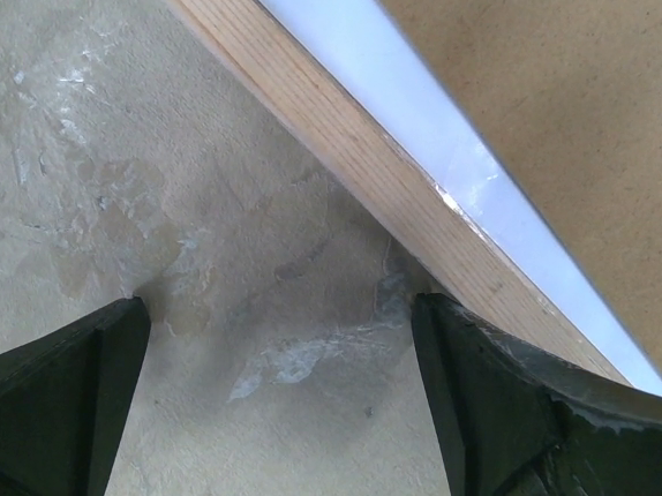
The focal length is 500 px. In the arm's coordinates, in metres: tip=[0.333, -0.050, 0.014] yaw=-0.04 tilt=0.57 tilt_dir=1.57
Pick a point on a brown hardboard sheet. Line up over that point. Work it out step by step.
Brown hardboard sheet: pixel (603, 49)
Going straight down, the gripper lands at: (281, 304)
Error right in the picture: about 0.084 m
Error up in the picture: about 0.073 m
Picture right, in the arm's axes = (cos(yaw), sin(yaw)) = (cos(-0.04), sin(-0.04)) = (0.999, -0.040)
Picture up, in the arm's axes = (-sin(yaw), cos(yaw)) = (0.040, 0.999)
Move = error right * picture right + error up * picture up = 0.084 * (0.999, -0.040) + 0.073 * (0.040, 0.999) = (0.087, 0.070) m
Target = tip + move = (0.333, -0.050) + (0.087, 0.070) = (0.420, 0.020) m
Length of the move = sqrt(0.087^2 + 0.070^2) = 0.112 m
Lined up before moving (within 0.02 m)? 0.112 >= 0.02, so no
